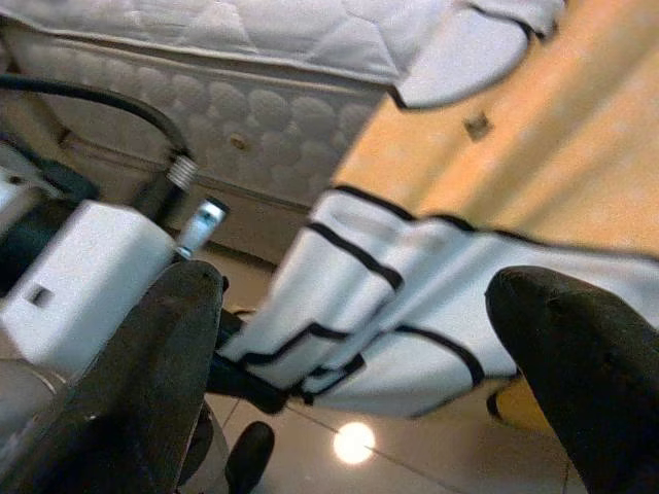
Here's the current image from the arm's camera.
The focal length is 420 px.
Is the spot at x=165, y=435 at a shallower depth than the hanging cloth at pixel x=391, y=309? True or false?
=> True.
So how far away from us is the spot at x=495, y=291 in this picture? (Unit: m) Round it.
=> Approximately 0.10 m.
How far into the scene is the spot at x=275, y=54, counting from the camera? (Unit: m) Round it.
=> The depth is 0.49 m.
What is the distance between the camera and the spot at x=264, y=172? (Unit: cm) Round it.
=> Roughly 67 cm.
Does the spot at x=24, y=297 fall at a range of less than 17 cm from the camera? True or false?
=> True.
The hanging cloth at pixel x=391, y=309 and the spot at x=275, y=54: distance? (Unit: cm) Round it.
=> Somewhere around 39 cm.
